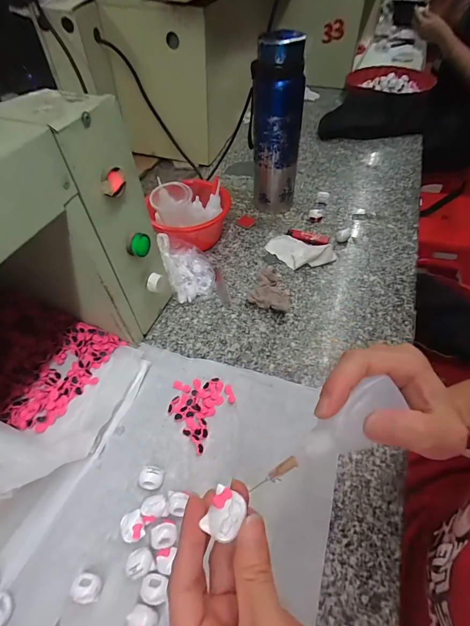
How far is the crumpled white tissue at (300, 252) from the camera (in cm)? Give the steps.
Edge pixels: (265, 246), (335, 260)
Actual size ≈ 12.4 cm
Apparent size = √((335 − 265)² + (260 − 246)²) = 71 px
Focal length ≈ 330 px
Distance = focal length × actual size ÷ apparent size = 330 × 12.4 ÷ 71 = 57.6 cm
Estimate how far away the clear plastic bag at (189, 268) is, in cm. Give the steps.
Edge pixels: (164, 233), (186, 303)
Actual size ≈ 11.8 cm
Apparent size = √((186 − 164)² + (303 − 233)²) = 73 px
Distance = focal length × actual size ÷ apparent size = 330 × 11.8 ÷ 73 = 53.3 cm
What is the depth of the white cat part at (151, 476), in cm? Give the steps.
Edge pixels: (138, 478), (164, 478)
Actual size ≈ 2.8 cm
Apparent size = 164 − 138 = 26 px
Distance = focal length × actual size ÷ apparent size = 330 × 2.8 ÷ 26 = 35.5 cm
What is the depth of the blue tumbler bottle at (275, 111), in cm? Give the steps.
Edge pixels: (279, 29), (274, 214)
Actual size ≈ 31.9 cm
Apparent size = √((279 − 274)² + (214 − 29)²) = 185 px
Distance = focal length × actual size ÷ apparent size = 330 × 31.9 ÷ 185 = 56.9 cm
